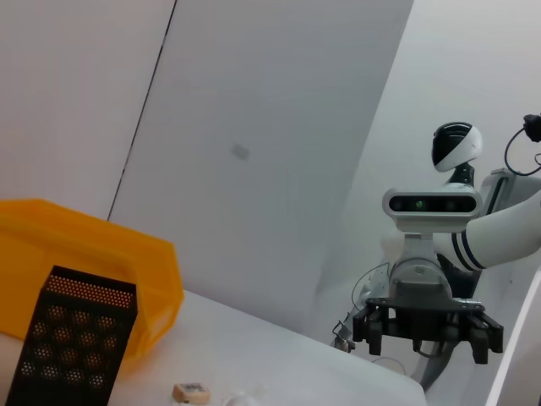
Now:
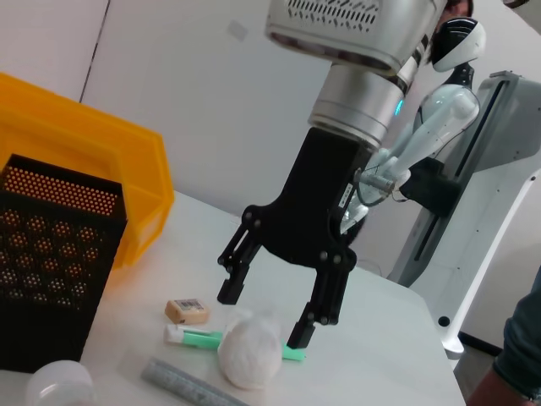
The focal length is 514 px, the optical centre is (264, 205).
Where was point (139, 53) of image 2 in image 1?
[159, 174]
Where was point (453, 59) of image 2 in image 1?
[453, 160]
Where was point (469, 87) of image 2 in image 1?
[471, 185]
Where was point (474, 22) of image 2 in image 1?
[469, 126]
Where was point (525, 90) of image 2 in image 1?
[523, 185]
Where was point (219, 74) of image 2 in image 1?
[226, 188]
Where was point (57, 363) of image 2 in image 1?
out of view
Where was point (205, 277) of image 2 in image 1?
[210, 365]
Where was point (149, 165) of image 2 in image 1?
[162, 269]
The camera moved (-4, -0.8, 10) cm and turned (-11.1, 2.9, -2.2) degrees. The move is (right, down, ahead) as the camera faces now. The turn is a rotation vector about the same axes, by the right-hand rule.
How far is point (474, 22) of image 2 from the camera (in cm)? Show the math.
Same point in image 1: (469, 126)
Lens distortion: small
With the camera's turn undone = (469, 126) rotated by (11.1, -2.9, 2.2) degrees = (453, 30)
Parallax in x = 453 - 474 = -21 px
Pixels from centre = 453 - 264 = 189 px
Depth = (focal length * move right - pixels from centre * move ahead) / parallax = (514 * (-4) - 189 * 10) / (-21) = (-2056 - 1890) / (-21) = -3946 / (-21) = 187.9 cm
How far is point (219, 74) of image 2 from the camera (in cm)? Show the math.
Same point in image 1: (226, 188)
Lens distortion: small
With the camera's turn undone = (226, 188) rotated by (11.1, -2.9, 2.2) degrees = (201, 84)
Parallax in x = 201 - 219 = -18 px
Pixels from centre = 201 - 264 = -63 px
Depth = (focal length * move right - pixels from centre * move ahead) / parallax = (514 * (-4) - (-63) * 10) / (-18) = (-2056 - (-630)) / (-18) = -1426 / (-18) = 79.2 cm
